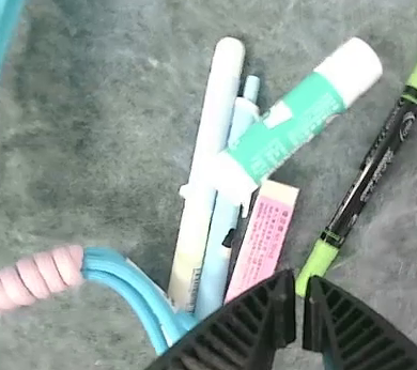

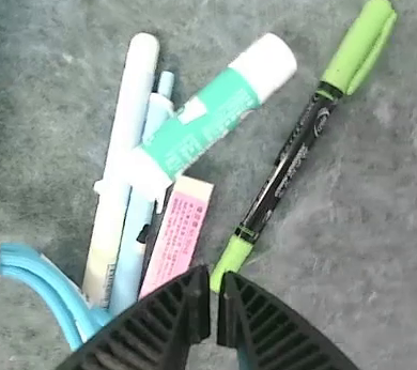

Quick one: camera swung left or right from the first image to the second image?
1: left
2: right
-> 2: right
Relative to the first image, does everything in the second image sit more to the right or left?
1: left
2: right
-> 1: left
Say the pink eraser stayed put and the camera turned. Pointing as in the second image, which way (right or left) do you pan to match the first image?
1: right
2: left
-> 2: left
